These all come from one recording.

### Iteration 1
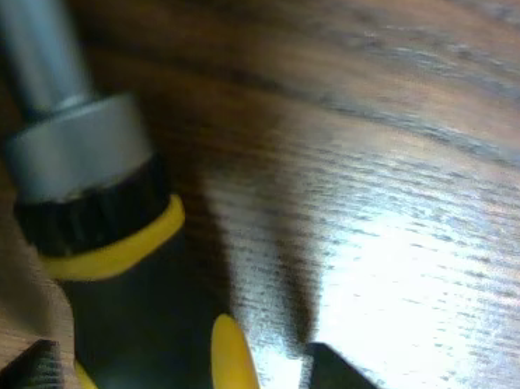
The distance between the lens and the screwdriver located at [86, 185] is 6.0 centimeters.
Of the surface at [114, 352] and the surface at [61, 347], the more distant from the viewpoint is the surface at [61, 347].

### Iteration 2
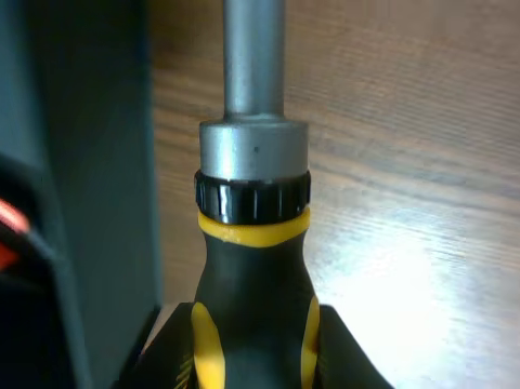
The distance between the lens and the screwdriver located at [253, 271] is 7.2 centimeters.
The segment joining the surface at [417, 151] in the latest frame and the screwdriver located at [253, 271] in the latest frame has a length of 13.7 centimeters.
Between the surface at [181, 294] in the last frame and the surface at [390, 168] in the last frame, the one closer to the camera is the surface at [390, 168] in the last frame.
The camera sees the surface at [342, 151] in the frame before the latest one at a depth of 8.8 centimeters.
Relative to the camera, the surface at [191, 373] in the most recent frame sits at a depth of 6.8 centimeters.
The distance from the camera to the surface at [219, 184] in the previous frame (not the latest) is 8.7 centimeters.
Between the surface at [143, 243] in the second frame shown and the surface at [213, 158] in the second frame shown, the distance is 14.3 centimeters.
